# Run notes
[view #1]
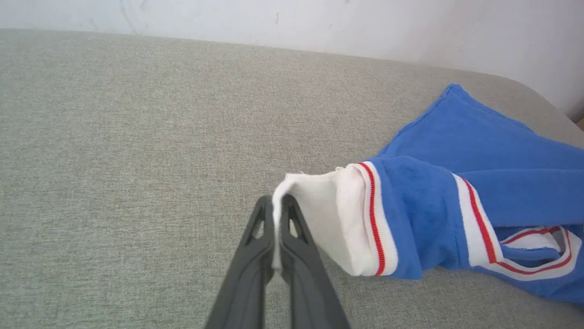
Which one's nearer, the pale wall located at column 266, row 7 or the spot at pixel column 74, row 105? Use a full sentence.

The nearer to the camera, of the pale wall located at column 266, row 7 and the spot at pixel column 74, row 105, is the spot at pixel column 74, row 105.

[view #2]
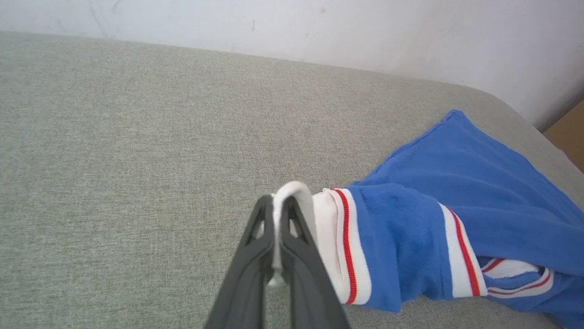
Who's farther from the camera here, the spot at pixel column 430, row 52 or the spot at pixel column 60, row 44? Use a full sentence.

Of the two, the spot at pixel column 430, row 52 and the spot at pixel column 60, row 44, the farther is the spot at pixel column 430, row 52.

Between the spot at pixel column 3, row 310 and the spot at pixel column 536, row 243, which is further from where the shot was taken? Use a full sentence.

In terms of distance to the camera, between the spot at pixel column 536, row 243 and the spot at pixel column 3, row 310 the larger belongs to the spot at pixel column 536, row 243.

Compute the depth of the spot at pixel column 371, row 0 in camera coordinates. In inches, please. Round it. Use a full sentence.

The camera is separated from the spot at pixel column 371, row 0 by 20 inches.

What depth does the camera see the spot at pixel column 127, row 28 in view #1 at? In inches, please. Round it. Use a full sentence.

The camera is separated from the spot at pixel column 127, row 28 in view #1 by 19 inches.

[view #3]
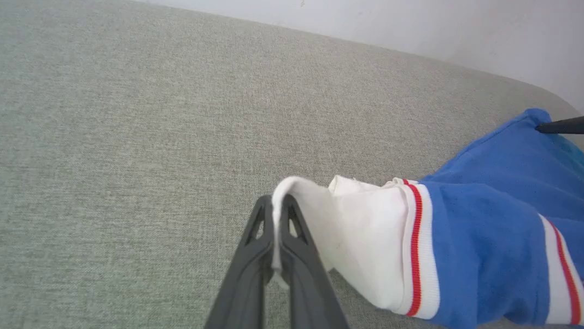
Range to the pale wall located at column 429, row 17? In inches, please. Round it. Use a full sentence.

In camera coordinates, the pale wall located at column 429, row 17 has a depth of 20 inches.

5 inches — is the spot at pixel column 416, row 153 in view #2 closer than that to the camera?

no

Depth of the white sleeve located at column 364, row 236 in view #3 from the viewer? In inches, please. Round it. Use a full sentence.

The white sleeve located at column 364, row 236 in view #3 is at a depth of 6 inches.

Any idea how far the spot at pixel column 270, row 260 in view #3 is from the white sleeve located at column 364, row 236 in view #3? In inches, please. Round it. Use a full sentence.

In the real scene, the spot at pixel column 270, row 260 in view #3 and the white sleeve located at column 364, row 236 in view #3 are separated by 3 inches, point to point.

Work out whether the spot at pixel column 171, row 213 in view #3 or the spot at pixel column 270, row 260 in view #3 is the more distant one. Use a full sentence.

Depth comparison of the spot at pixel column 171, row 213 in view #3 and the spot at pixel column 270, row 260 in view #3: the farther is the spot at pixel column 171, row 213 in view #3.

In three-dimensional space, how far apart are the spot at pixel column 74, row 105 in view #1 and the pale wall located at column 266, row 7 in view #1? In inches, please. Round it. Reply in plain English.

Straight-line distance, the spot at pixel column 74, row 105 in view #1 to the pale wall located at column 266, row 7 in view #1: 15 inches.

